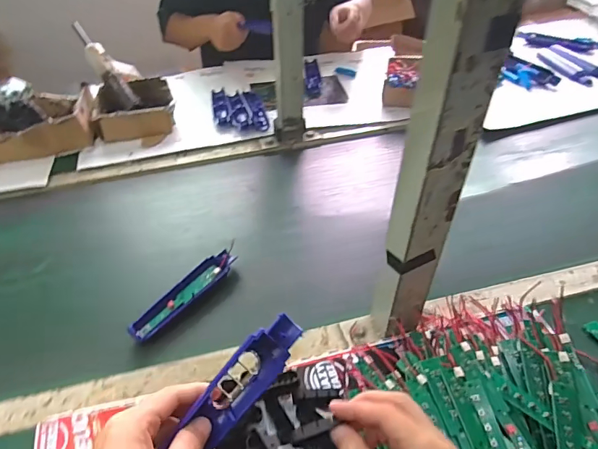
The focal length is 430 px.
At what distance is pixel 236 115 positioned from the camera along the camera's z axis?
2.957 ft

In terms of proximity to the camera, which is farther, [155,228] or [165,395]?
[155,228]

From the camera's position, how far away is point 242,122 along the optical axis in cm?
88.0

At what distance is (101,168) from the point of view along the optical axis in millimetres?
789

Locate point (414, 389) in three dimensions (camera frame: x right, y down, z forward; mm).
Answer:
(107, 155, 415)

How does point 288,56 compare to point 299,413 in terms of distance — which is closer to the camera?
point 299,413

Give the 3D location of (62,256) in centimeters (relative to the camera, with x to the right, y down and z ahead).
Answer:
(-36.7, 4.9, 63.3)

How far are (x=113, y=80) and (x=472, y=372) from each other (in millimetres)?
852

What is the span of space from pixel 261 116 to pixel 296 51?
197 mm

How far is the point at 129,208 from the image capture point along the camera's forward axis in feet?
2.327

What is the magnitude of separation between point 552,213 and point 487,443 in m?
0.456

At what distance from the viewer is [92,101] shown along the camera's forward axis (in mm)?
872

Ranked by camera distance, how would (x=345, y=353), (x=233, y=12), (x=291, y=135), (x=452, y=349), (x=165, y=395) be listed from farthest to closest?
1. (x=233, y=12)
2. (x=291, y=135)
3. (x=345, y=353)
4. (x=452, y=349)
5. (x=165, y=395)

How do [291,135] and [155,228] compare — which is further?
[291,135]

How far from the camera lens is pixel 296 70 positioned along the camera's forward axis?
74.3cm

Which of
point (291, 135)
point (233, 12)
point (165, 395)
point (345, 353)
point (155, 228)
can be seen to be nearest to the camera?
point (165, 395)

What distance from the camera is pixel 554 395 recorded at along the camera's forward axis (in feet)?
1.332

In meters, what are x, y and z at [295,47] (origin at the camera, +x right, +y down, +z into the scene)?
(-0.009, -0.297, 0.726)

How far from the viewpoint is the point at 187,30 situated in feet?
3.727

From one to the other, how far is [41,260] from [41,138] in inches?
10.98

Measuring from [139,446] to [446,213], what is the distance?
0.306 metres

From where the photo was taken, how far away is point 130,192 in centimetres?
73.8

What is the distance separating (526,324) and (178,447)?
1.197ft
